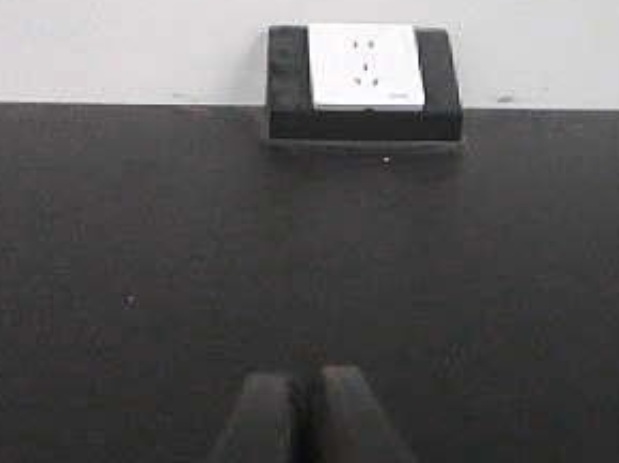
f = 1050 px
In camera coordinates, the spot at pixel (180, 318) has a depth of 21.2 inches.
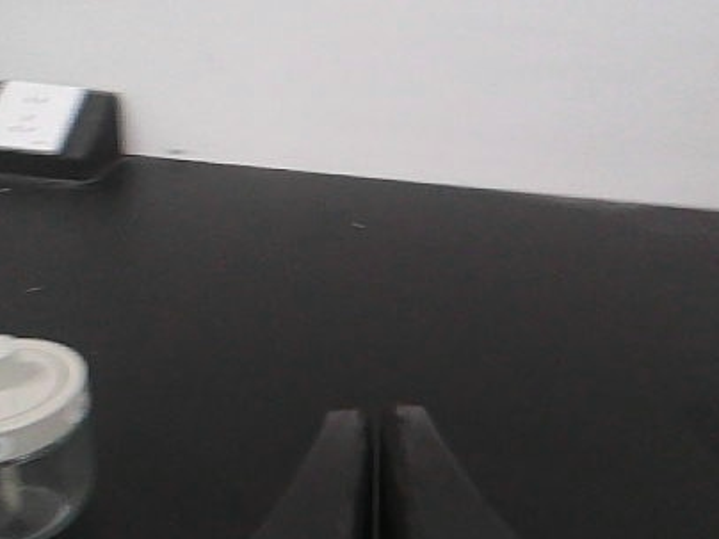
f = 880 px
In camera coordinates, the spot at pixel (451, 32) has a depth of 33.4 inches.
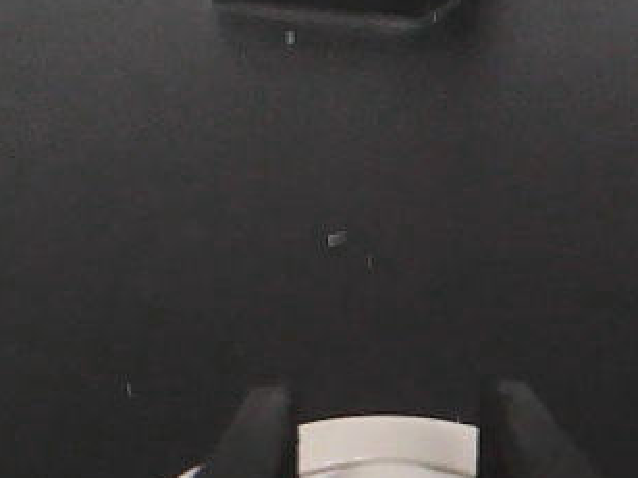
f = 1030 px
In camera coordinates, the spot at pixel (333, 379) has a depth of 12.9 inches.
